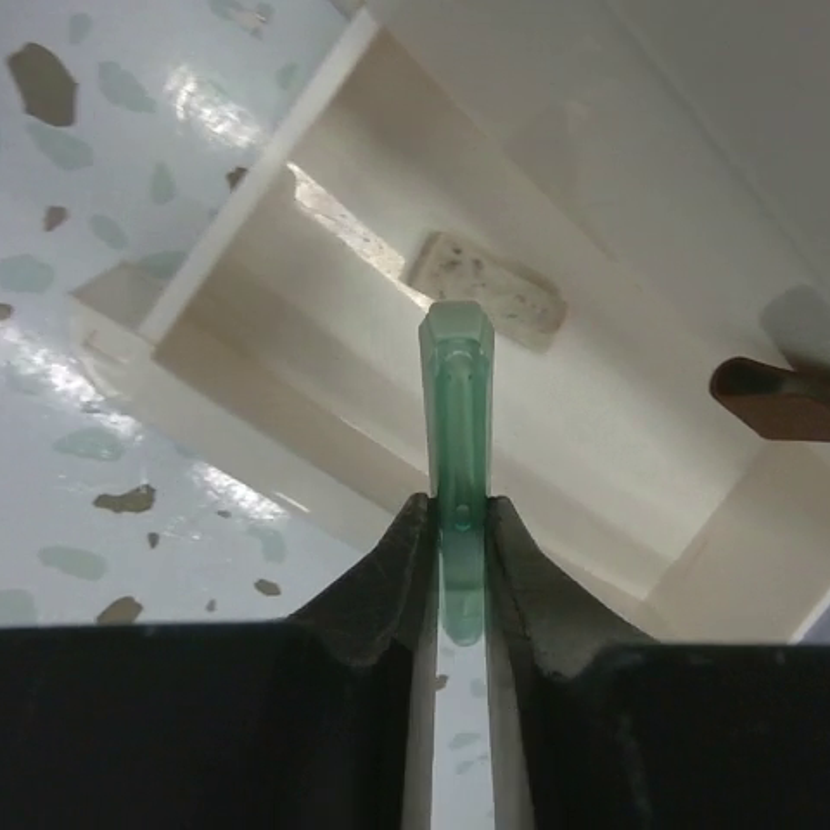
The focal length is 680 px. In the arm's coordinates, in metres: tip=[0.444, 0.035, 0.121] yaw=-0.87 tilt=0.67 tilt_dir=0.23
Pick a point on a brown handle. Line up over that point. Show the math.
Brown handle: at (804, 398)
Spot straight below the gripper: (460, 507)
Error right in the image ≈ 0.068 m
Error up in the image ≈ 0.025 m
Image right, in the arm's axes = (cos(yaw), sin(yaw)) = (cos(-0.87), sin(-0.87)) = (0.645, -0.764)
Image up, in the arm's axes = (-sin(yaw), cos(yaw)) = (0.764, 0.645)
Move = error right × image right + error up × image up = 0.068 × (0.645, -0.764) + 0.025 × (0.764, 0.645) = (0.063, -0.036) m
Target = tip + move = (0.444, 0.035) + (0.063, -0.036) = (0.507, -0.001) m
Distance to move = √(0.063² + (-0.036)²) = 0.073 m
Lined up already (within 0.02 m)? 0.073 ≥ 0.02, so no
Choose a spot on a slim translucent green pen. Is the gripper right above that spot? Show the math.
Slim translucent green pen: at (455, 381)
Spot straight below the gripper: (460, 507)
Error right in the image ≈ -0.006 m
Error up in the image ≈ 0.032 m
Image right, in the arm's axes = (cos(yaw), sin(yaw)) = (cos(-0.87), sin(-0.87)) = (0.645, -0.764)
Image up, in the arm's axes = (-sin(yaw), cos(yaw)) = (0.764, 0.645)
Move = error right × image right + error up × image up = -0.006 × (0.645, -0.764) + 0.032 × (0.764, 0.645) = (0.021, 0.025) m
Target = tip + move = (0.444, 0.035) + (0.021, 0.025) = (0.465, 0.060) m
Distance to move = √(0.021² + 0.025²) = 0.033 m
Lined up (within 0.02 m)? 0.033 ≥ 0.02, so no
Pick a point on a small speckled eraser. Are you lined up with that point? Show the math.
Small speckled eraser: at (485, 284)
Spot straight below the gripper: (460, 507)
Error right in the image ≈ 0.039 m
Error up in the image ≈ 0.039 m
Image right, in the arm's axes = (cos(yaw), sin(yaw)) = (cos(-0.87), sin(-0.87)) = (0.645, -0.764)
Image up, in the arm's axes = (-sin(yaw), cos(yaw)) = (0.764, 0.645)
Move = error right × image right + error up × image up = 0.039 × (0.645, -0.764) + 0.039 × (0.764, 0.645) = (0.055, -0.005) m
Target = tip + move = (0.444, 0.035) + (0.055, -0.005) = (0.499, 0.030) m
Distance to move = √(0.055² + (-0.005)²) = 0.055 m
Lined up (within 0.02 m)? 0.055 ≥ 0.02, so no
